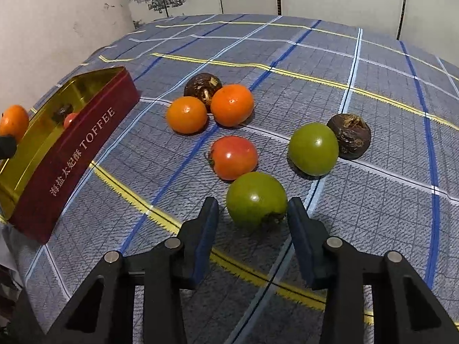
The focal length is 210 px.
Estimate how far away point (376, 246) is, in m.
0.110
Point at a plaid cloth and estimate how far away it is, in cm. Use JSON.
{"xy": [406, 156], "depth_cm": 15.3}
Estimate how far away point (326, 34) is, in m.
0.358
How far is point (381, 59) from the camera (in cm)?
28.2
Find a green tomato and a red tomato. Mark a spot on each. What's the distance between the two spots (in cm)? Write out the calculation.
Green tomato: at (255, 199), depth: about 10.8 cm
Red tomato: at (234, 156), depth: about 14.1 cm
Gap in the image plane: about 2.5 cm
Depth gap = 14.1 - 10.8 = 3.3 cm
Straight-line distance = sqrt(gap in the image plane^2 + depth gap^2) = sqrt(2.5^2 + 3.3^2) = 4.1 cm
